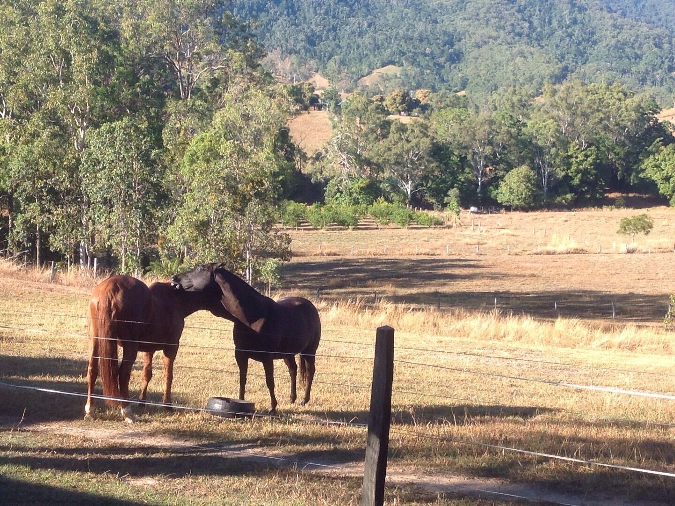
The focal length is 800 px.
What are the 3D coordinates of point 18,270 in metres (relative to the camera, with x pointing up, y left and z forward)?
(-0.60, 10.87, 27.42)

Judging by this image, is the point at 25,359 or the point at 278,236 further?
the point at 278,236

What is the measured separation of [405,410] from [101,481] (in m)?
4.58

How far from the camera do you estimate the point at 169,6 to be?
50.0m

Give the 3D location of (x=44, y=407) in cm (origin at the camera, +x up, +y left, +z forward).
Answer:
(-178, 338, 927)

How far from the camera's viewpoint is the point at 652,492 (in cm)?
691

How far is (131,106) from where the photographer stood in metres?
39.2

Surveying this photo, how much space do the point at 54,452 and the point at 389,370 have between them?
149 inches

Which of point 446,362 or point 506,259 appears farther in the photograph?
point 506,259

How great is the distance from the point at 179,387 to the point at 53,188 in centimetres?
2386

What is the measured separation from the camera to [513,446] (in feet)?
27.2

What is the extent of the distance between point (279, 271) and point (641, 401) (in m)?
17.0

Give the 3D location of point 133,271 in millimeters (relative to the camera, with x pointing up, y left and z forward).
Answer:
(-682, 7337, 28922)

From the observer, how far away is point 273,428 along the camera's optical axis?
28.6ft

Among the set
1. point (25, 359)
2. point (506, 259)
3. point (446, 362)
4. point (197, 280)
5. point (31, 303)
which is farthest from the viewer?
point (506, 259)

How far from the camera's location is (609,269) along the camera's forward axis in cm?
4934

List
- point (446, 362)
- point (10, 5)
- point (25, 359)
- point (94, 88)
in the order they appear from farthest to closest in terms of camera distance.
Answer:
point (10, 5) > point (94, 88) > point (446, 362) > point (25, 359)

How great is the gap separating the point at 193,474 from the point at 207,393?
3.55 m

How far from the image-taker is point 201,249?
26.9m

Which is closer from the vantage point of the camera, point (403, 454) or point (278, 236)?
point (403, 454)

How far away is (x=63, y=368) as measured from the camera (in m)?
11.9

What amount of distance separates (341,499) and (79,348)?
8842mm

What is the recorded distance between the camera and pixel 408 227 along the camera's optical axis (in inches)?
3029
